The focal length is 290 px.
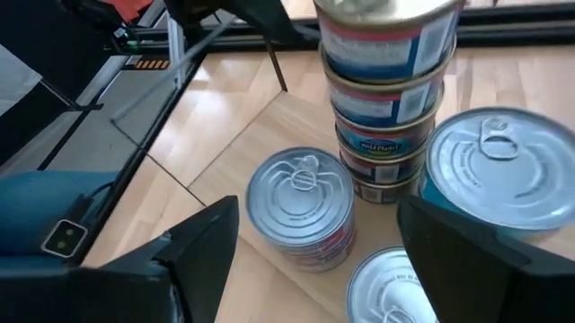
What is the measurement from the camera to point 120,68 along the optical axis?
2582 mm

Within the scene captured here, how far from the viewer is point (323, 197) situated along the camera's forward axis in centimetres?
22.3

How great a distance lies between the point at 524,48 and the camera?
1.411 feet

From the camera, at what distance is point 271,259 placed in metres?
0.301

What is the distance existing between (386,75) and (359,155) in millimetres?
87

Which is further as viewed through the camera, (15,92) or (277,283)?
(15,92)

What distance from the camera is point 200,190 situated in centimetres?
37.2

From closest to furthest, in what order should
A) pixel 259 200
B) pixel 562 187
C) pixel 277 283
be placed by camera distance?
1. pixel 562 187
2. pixel 259 200
3. pixel 277 283

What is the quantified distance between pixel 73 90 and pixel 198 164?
1998 mm

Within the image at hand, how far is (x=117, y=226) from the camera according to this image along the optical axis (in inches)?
16.94

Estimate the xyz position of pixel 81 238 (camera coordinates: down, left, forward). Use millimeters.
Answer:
(110, 293, 414)

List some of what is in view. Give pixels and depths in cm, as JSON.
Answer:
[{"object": "silver-topped tins", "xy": [301, 206], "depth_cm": 22.3}]

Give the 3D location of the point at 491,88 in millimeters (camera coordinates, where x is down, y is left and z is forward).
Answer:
(-103, -291, 405)

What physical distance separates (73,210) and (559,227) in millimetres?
518

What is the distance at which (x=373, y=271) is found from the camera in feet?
0.708

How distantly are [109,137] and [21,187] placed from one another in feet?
4.936

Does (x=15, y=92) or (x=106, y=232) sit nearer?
(x=106, y=232)

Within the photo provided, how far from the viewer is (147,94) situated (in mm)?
569
